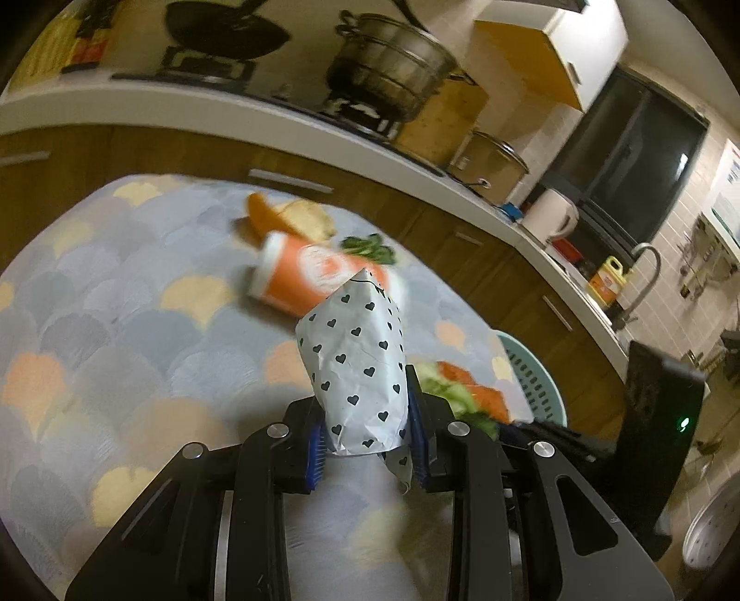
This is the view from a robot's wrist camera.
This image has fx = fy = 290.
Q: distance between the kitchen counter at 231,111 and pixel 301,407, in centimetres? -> 36.8 centimetres.
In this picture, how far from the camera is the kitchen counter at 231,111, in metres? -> 0.269 metres.
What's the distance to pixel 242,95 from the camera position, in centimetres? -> 32.6 centimetres.
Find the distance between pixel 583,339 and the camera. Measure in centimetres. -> 65.9 centimetres.
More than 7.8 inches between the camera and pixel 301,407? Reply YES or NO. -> NO.
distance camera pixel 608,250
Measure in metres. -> 1.002 metres.
